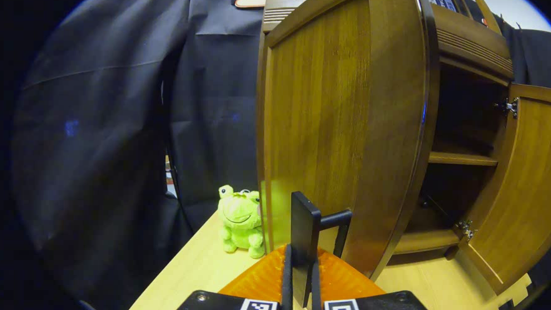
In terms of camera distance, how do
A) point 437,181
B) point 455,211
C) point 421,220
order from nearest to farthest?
point 455,211 < point 421,220 < point 437,181

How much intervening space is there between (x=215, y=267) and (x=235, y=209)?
20.8 cm

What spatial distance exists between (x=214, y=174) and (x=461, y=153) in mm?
769

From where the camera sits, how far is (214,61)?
59.6 cm

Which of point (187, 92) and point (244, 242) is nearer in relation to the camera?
point (244, 242)

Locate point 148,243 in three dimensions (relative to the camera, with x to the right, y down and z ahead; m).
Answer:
(-0.473, 0.353, 0.550)

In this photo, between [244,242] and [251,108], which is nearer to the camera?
[244,242]

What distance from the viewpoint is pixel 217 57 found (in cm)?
59.3

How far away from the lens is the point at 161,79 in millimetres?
481

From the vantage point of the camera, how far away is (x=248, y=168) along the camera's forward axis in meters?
0.73

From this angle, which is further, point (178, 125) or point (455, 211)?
point (178, 125)

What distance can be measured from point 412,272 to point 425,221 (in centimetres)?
18.9

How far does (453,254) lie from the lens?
13.32 inches

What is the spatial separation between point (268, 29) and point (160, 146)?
515 millimetres

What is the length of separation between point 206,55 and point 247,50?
147mm

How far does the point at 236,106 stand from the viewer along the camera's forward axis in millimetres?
659

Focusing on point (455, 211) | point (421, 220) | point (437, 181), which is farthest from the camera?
point (437, 181)

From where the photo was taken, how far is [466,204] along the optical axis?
34.2 cm

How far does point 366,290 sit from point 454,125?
628 mm

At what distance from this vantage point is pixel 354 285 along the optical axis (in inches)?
2.98

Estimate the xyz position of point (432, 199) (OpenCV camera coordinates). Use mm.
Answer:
(564, 187, 541)

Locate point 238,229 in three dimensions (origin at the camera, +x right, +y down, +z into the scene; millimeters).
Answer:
(-103, 221, 490)

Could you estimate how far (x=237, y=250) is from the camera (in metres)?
0.53
